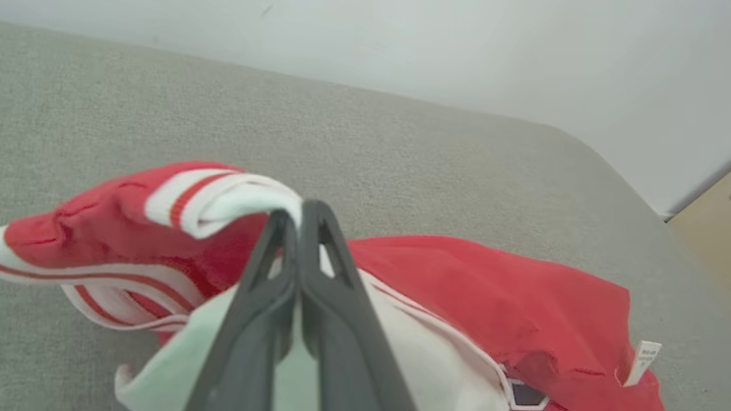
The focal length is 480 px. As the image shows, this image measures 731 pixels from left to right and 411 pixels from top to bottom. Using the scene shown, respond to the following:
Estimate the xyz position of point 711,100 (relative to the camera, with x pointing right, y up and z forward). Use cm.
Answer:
(68.5, 20.9, 103.8)

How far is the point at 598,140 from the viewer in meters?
1.002

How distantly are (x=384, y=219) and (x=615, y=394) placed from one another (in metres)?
0.178

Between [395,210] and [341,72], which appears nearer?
[395,210]

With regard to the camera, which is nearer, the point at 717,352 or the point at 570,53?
the point at 717,352

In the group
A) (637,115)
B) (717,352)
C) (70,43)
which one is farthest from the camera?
(637,115)

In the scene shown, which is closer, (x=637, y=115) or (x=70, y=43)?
(x=70, y=43)

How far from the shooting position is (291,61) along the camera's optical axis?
0.640 metres

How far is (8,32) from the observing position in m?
0.336

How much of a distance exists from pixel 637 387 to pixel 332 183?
237mm

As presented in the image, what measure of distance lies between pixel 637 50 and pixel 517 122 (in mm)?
374

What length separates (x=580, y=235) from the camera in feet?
1.587

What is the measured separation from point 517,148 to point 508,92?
29.2 cm

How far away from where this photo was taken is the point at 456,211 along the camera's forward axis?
0.415m

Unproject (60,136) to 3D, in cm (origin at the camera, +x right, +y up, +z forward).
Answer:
(-19.1, 4.4, 27.4)

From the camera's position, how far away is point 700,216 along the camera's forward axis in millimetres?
1340

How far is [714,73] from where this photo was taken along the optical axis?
97.9 cm

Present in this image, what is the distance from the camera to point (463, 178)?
1.510 ft

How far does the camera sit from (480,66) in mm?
767

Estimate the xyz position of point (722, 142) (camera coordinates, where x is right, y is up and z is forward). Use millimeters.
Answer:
(792, 142, 1167)

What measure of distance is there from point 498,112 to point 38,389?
2.608 feet

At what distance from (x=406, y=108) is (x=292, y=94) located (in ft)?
0.469

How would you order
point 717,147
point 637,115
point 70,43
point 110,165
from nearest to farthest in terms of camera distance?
point 110,165 → point 70,43 → point 637,115 → point 717,147
